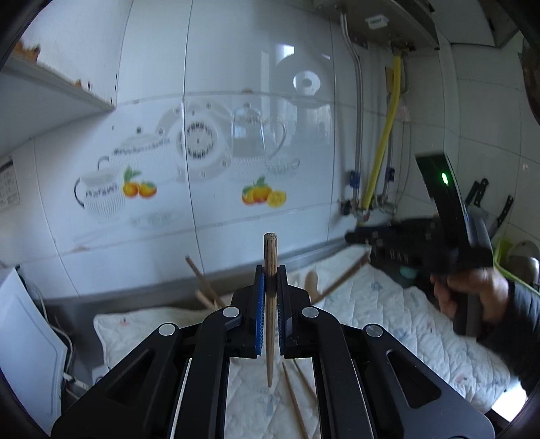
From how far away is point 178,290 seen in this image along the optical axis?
389mm

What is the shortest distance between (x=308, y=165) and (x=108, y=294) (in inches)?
21.28

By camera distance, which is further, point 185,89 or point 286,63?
point 286,63

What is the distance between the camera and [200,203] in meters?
0.377

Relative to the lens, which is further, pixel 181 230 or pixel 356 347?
pixel 181 230

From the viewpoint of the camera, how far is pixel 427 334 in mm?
331

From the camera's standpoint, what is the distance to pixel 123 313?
33.1 centimetres

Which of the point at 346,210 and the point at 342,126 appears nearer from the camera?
the point at 342,126

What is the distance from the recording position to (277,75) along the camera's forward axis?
1.140ft

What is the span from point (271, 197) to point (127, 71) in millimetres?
391

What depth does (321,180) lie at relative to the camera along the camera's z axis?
0.483 metres

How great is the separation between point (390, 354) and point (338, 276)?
0.556m

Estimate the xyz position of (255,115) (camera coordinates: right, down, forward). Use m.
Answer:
(-0.030, -0.196, 0.363)

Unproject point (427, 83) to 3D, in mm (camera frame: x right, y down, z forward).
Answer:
(493, -427, 414)

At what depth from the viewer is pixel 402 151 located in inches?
23.21

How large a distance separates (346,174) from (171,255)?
1.507 feet

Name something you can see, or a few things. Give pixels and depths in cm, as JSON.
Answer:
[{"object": "quilted white cloth", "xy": [388, 304], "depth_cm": 45.4}, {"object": "tiled wall", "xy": [236, 142], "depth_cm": 36.6}, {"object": "round wooden chopstick", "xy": [270, 304], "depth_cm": 11.8}]

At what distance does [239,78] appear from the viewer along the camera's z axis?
0.322 metres
